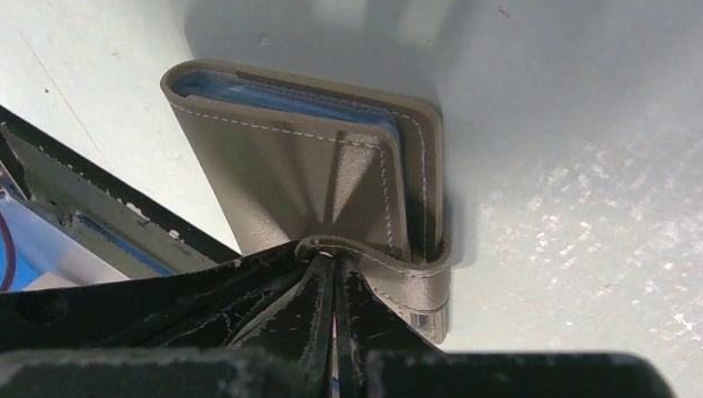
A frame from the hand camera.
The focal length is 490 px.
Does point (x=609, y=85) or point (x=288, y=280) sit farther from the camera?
point (x=288, y=280)

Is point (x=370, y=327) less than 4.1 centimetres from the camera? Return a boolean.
false

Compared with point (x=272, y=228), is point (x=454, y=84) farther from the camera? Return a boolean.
false

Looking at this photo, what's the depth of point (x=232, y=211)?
15.6 centimetres

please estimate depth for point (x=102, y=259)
36.1 centimetres

